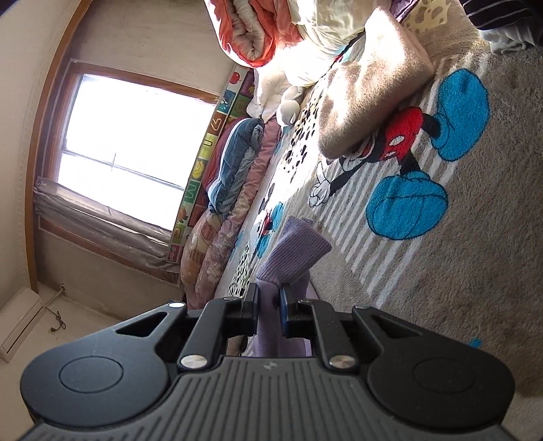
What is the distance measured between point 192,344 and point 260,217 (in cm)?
90.1

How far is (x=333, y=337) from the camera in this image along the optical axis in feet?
0.22

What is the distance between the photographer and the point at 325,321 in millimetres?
78

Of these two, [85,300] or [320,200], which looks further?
[85,300]

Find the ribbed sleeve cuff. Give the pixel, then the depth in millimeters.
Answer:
(295, 244), 137 millimeters

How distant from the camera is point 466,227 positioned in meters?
0.15

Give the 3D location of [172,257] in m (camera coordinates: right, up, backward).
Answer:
(-0.756, -0.218, -1.887)

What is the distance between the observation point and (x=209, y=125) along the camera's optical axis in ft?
5.18

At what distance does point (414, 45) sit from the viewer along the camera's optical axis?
0.22m

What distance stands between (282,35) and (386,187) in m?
0.64

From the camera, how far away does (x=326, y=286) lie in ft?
1.10

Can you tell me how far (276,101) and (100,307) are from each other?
8.184 feet

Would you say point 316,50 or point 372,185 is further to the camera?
point 316,50

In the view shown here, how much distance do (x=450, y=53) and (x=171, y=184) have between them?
183.9 cm

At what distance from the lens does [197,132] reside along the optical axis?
1.66 m

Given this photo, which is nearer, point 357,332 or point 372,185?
point 357,332

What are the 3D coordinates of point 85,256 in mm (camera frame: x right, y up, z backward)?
(-1724, -258, -1920)

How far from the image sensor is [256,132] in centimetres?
121.4
